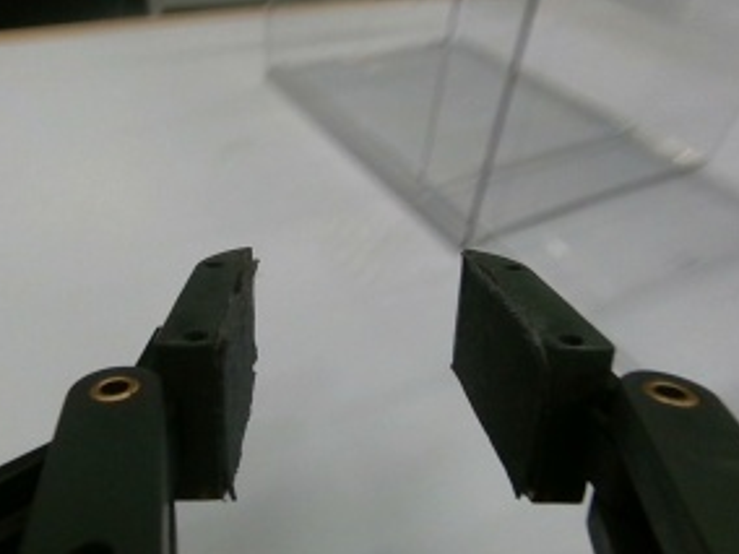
Q: Does the gap between the lens and the surface at (493, 544) exceed 30 cm?
A: no
Q: Is the surface at (248, 490) nearer the camera than the surface at (297, 326), or is it the reverse?
A: the surface at (248, 490)
Q: Compare the depth of the surface at (443, 469) and the surface at (274, 277); which is closer to the camera?
A: the surface at (443, 469)
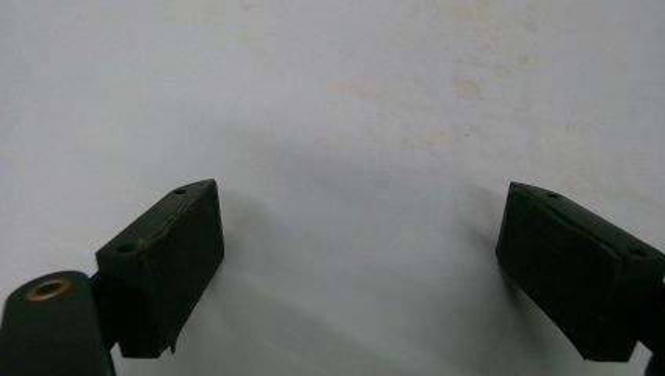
Q: Does the gap between the lens and the surface at (375, 143) exceed 8.9 cm?
A: yes
